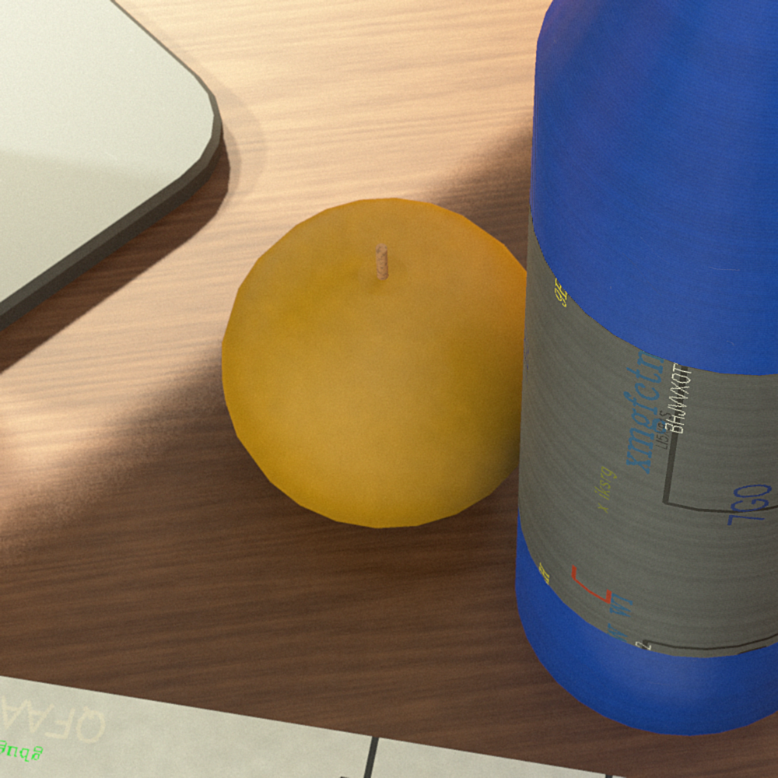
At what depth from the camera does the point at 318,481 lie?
1.722ft

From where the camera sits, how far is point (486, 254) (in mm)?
529

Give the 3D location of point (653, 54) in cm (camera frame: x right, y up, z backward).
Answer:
(4.1, 5.2, -36.7)

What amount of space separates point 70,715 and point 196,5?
0.701 ft

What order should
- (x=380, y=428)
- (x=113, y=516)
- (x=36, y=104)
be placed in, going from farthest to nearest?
1. (x=36, y=104)
2. (x=113, y=516)
3. (x=380, y=428)

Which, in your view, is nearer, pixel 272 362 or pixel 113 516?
pixel 272 362

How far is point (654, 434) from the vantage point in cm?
43.1

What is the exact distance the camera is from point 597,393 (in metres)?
0.432

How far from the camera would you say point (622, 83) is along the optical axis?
0.374m

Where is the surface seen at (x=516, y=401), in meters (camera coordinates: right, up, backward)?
(0.028, -0.003, -0.524)

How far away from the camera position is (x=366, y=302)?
51.5cm

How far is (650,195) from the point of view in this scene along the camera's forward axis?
37.8 centimetres

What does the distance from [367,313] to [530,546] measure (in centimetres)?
6.1

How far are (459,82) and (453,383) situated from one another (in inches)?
5.82

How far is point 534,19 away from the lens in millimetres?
648

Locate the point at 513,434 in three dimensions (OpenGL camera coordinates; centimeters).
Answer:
(2.8, -1.0, -52.8)

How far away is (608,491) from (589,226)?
0.255 feet

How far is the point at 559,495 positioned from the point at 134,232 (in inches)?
6.97

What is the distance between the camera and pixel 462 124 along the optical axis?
629 millimetres

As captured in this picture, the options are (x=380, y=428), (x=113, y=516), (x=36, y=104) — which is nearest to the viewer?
(x=380, y=428)

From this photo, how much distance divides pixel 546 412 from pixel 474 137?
0.600 ft
